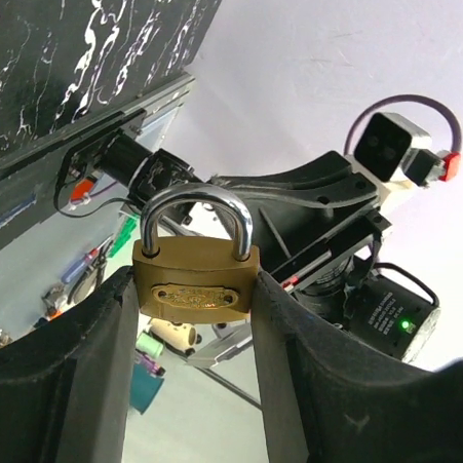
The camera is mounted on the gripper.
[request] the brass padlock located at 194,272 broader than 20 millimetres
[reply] yes
